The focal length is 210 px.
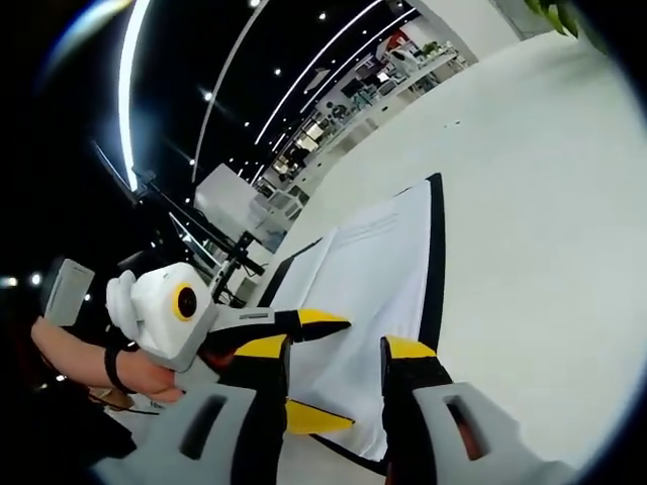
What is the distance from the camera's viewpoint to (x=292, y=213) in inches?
137.75

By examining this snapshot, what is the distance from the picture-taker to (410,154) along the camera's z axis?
1.232 ft

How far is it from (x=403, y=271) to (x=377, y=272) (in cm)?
3.5

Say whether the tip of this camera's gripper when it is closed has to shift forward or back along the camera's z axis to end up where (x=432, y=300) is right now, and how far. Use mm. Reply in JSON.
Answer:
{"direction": "forward", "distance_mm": 24}

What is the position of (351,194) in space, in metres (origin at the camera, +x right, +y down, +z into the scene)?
(0.047, -0.128, 0.510)

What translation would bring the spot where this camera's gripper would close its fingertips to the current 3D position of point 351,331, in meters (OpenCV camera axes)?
(0.014, 0.017, 0.062)

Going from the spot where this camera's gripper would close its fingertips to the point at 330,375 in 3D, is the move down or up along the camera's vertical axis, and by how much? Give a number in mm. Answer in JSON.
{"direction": "down", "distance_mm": 51}

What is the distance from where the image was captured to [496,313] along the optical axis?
0.329 feet

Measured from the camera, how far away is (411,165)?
1.122ft

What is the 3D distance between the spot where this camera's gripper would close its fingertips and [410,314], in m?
0.061

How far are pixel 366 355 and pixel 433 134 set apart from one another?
1.337 feet

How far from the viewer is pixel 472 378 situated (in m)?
0.087

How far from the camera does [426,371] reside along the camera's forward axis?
74 millimetres

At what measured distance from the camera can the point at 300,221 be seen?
79.0cm

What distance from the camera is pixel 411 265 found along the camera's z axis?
186 millimetres

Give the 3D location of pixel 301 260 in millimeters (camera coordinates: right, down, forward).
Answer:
(-67, 29, 471)

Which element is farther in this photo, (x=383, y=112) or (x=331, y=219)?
(x=383, y=112)

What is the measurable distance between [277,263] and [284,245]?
10.5 cm

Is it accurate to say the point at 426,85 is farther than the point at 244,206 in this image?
No

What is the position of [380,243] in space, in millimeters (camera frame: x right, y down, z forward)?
(58, -5, 252)

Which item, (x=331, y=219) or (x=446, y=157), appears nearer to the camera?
(x=446, y=157)

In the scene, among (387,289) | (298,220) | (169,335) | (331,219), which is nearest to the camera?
(169,335)

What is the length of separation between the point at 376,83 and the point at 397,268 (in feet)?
15.925

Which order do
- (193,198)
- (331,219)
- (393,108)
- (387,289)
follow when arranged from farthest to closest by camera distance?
(193,198) > (393,108) > (331,219) > (387,289)

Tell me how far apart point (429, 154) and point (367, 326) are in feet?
0.976

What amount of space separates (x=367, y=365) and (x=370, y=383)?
1.6 cm

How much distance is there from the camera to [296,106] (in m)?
4.969
